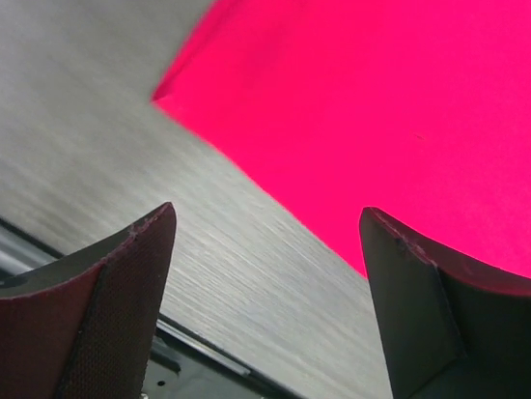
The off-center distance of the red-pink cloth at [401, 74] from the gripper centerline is 8 centimeters to the right.
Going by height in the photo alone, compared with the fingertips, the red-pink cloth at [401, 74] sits higher.
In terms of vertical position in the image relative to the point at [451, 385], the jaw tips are further up.
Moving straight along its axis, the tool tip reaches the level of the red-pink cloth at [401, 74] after 12 centimeters.
